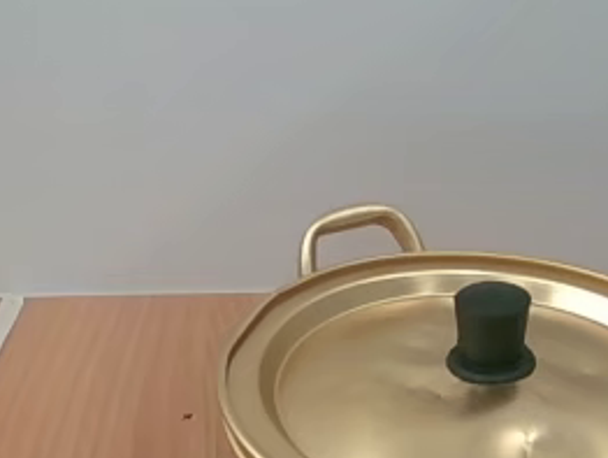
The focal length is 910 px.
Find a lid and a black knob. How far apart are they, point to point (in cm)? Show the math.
Lid: at (502, 408), depth ≈ 26.9 cm
Black knob: at (490, 352), depth ≈ 27.6 cm
Offset across the image ≈ 1.6 cm
Depth offset = 27.6 - 26.9 = 0.7 cm
Total distance = √(offset across the image² + depth offset²) = √(1.6² + 0.7²) = 1.7 cm
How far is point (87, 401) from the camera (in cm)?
41.0
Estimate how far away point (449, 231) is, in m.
0.48
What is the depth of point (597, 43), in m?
0.43
